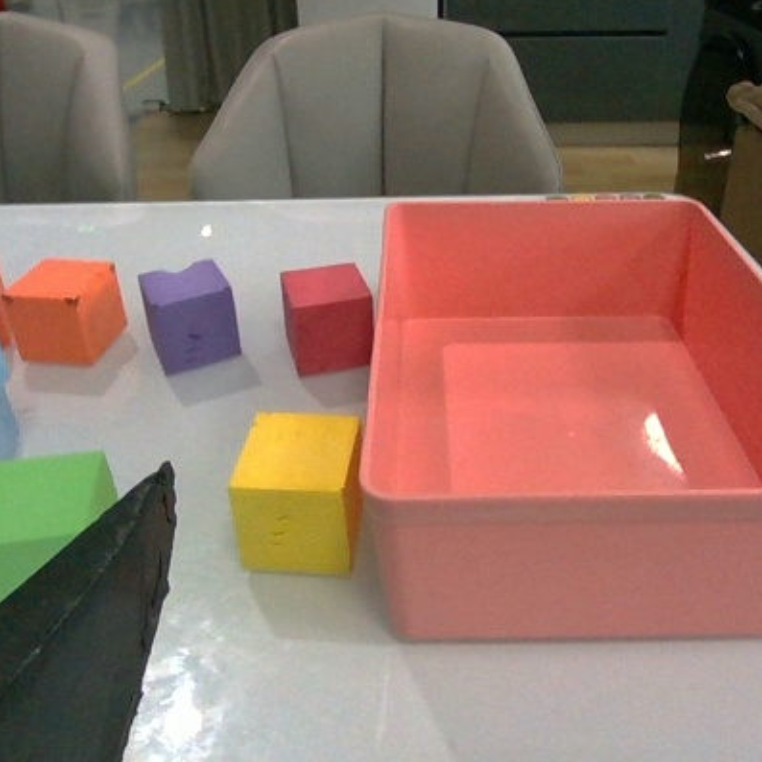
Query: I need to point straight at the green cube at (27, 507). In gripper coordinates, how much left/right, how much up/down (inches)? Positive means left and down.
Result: (8, 8)
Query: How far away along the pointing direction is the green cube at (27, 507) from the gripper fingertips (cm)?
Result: 20
